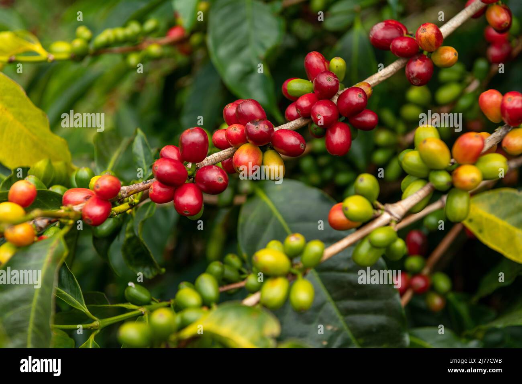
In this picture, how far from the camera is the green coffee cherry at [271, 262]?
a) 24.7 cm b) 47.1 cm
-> a
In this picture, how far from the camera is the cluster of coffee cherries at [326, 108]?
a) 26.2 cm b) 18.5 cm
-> a
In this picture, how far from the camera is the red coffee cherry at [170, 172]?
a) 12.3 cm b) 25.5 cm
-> b
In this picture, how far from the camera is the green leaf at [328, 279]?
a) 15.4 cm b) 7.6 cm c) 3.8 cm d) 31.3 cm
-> d
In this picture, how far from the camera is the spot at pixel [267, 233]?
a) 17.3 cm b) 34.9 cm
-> b
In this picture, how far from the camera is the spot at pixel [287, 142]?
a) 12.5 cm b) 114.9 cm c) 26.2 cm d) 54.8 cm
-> c
